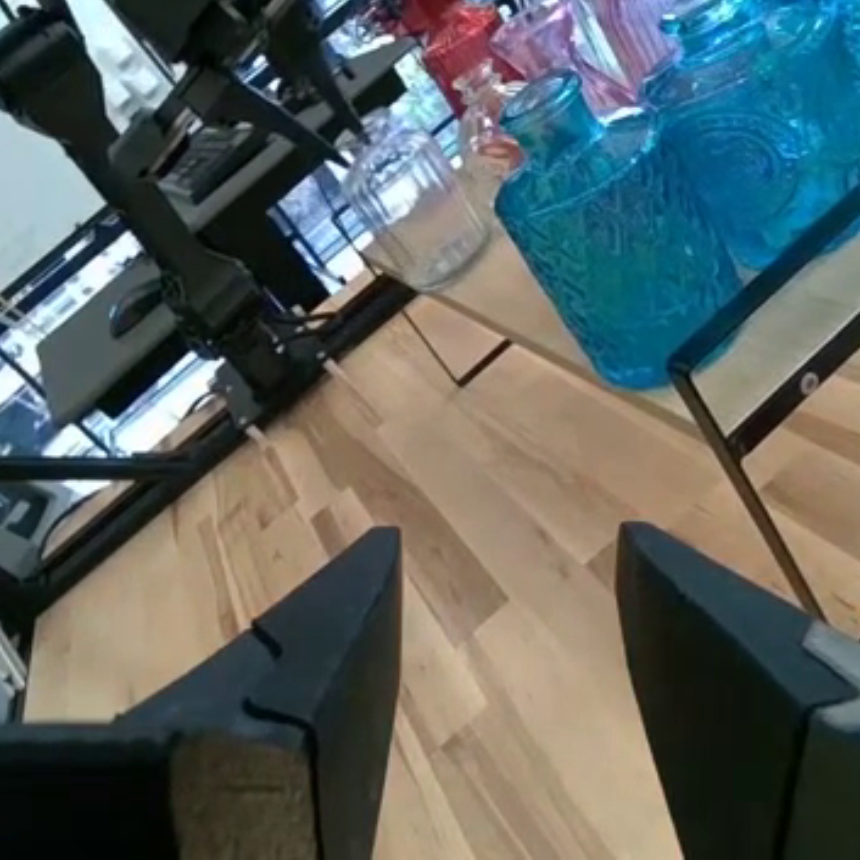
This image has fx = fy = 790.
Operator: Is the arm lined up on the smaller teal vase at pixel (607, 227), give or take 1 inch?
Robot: no
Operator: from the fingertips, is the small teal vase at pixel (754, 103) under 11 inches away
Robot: yes
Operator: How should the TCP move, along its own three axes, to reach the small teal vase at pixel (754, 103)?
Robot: 3.5 inches right / 2.5 inches up / 6.7 inches forward
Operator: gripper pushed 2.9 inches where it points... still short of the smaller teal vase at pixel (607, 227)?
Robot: yes
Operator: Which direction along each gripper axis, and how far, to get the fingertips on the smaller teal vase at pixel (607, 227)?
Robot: 1.7 inches right / 1.0 inches up / 6.5 inches forward
